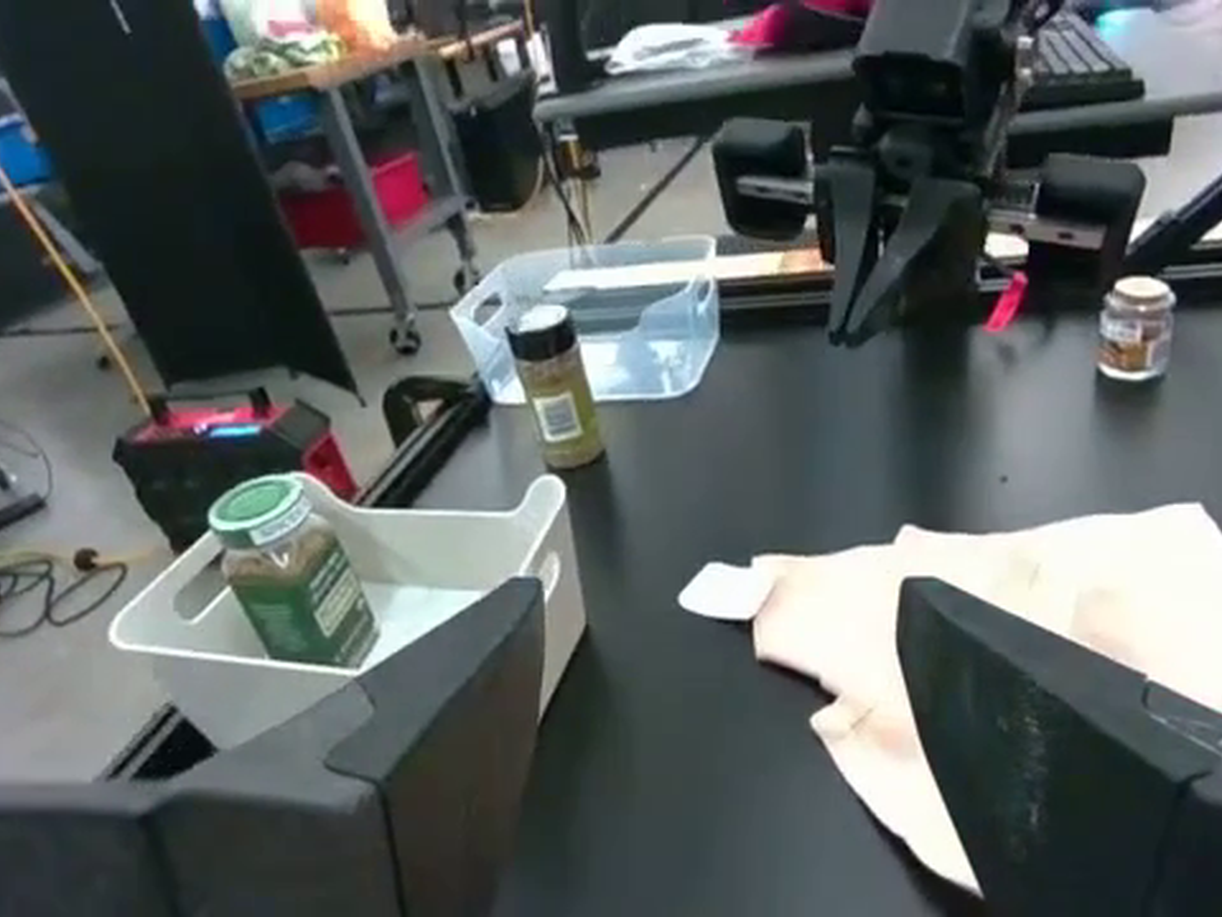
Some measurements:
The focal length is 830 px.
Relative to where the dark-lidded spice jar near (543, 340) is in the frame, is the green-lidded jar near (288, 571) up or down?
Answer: Down
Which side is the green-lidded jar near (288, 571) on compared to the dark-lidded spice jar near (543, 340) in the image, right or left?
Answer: Left
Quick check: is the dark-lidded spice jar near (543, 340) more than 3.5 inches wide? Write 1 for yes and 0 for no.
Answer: 0
